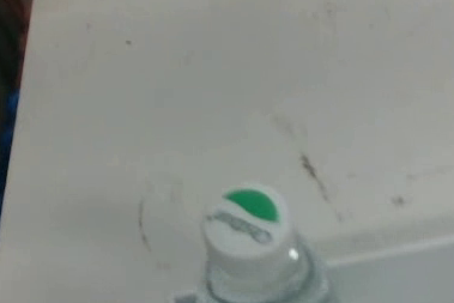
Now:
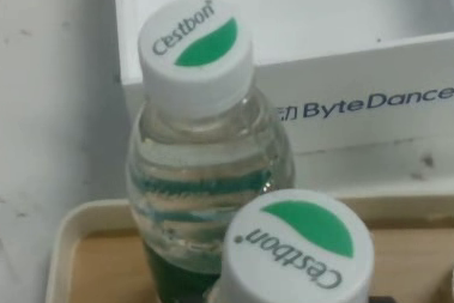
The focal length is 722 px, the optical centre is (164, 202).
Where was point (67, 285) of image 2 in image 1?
out of view
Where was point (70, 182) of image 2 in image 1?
out of view
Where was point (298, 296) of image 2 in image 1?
out of view
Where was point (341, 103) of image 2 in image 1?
out of view
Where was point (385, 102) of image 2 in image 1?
out of view
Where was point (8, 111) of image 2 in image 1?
out of view
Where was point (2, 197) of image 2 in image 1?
out of view
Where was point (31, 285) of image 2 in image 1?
out of view
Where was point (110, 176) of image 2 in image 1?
out of view
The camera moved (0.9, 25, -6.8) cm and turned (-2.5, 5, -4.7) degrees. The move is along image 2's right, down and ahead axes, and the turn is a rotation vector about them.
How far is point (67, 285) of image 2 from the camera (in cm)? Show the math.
Same point in image 1: out of view, so can't triangulate
Depth ≈ 37.2 cm
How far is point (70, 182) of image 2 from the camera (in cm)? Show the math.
Same point in image 1: out of view, so can't triangulate
Depth ≈ 41.1 cm
